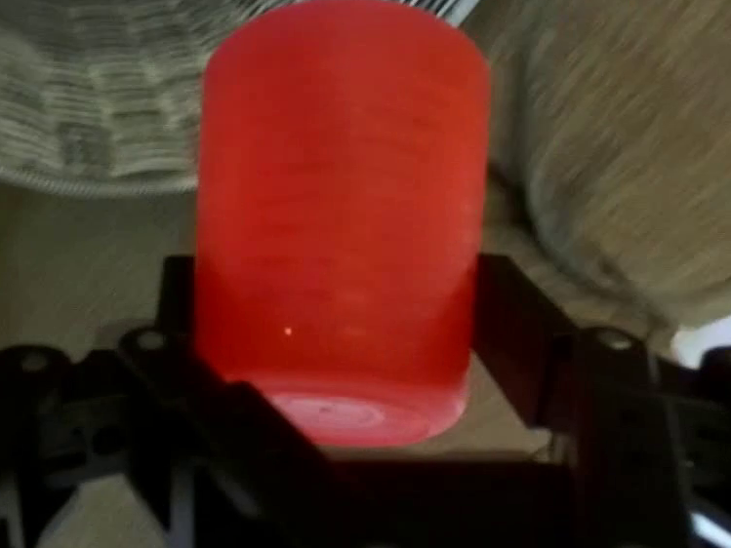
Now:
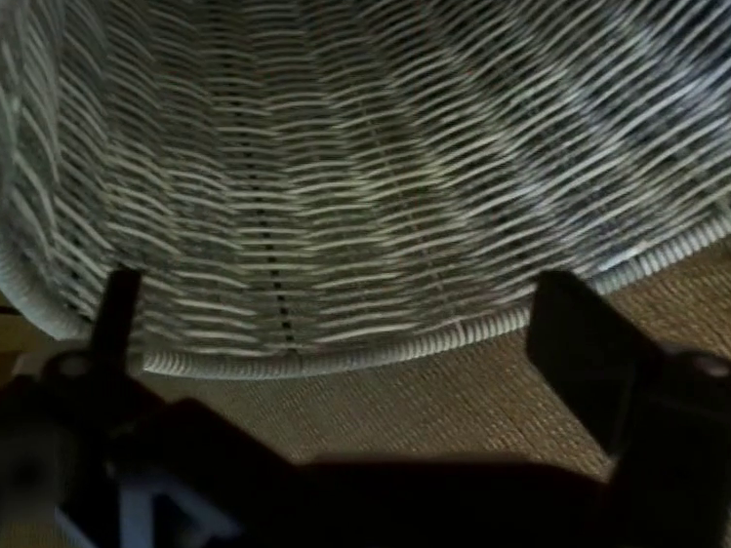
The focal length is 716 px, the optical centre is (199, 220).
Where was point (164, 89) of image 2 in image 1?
out of view
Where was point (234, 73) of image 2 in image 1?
out of view
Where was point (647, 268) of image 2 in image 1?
hidden
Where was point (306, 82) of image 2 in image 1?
out of view
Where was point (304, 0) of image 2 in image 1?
out of view
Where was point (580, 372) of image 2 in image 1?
on the gripper
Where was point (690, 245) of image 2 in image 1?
hidden
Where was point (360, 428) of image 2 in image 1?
hidden
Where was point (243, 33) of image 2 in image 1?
out of view
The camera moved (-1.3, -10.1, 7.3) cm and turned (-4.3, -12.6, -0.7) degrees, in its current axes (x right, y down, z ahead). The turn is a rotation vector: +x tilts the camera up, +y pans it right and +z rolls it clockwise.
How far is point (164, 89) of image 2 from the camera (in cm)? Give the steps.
Match in image 1: out of view, so can't triangulate
Estimated depth: about 32.1 cm
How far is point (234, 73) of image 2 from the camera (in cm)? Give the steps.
Match in image 1: out of view, so can't triangulate
Estimated depth: about 35.1 cm
